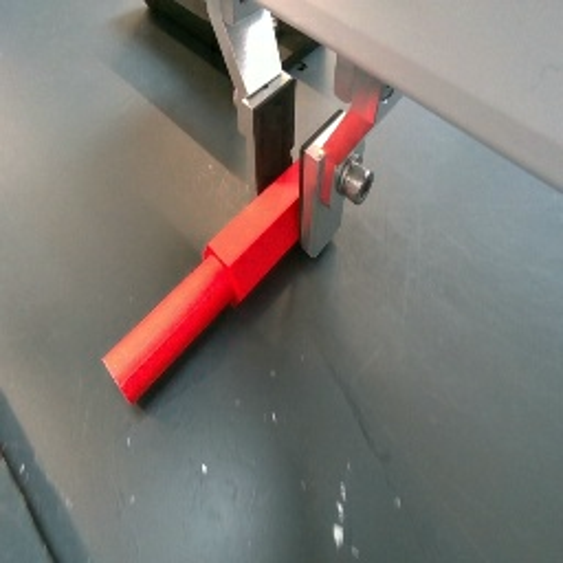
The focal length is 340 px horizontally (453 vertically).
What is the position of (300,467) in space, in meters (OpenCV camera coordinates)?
(0.008, 0.045, 0.110)

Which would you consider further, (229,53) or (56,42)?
(56,42)

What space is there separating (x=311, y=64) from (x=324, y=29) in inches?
5.83

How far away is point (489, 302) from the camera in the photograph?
0.455 feet

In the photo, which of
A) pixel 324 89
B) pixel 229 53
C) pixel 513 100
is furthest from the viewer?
pixel 324 89

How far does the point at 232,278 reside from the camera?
0.13 m

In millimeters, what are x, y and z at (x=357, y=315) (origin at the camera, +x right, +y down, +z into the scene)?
(32, 10, 136)

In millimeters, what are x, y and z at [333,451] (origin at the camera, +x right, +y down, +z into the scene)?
(19, 42, 112)

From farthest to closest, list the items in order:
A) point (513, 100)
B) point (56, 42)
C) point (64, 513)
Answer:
1. point (56, 42)
2. point (64, 513)
3. point (513, 100)

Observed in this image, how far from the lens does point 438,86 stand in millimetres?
65

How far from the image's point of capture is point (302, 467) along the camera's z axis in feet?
0.36

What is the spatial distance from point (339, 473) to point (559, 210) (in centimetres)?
14.6

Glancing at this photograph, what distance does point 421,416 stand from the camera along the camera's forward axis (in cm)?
11.8

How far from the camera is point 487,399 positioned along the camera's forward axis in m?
0.12

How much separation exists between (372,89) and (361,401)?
0.08 m

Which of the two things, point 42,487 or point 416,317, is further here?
point 416,317

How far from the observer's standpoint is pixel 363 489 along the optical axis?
107mm

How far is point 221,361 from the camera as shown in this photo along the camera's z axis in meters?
0.13

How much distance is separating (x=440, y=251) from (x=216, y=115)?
0.13 metres

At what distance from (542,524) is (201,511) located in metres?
0.10

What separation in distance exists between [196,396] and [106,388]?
3.3cm

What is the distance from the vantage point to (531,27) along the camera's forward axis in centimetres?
5.3
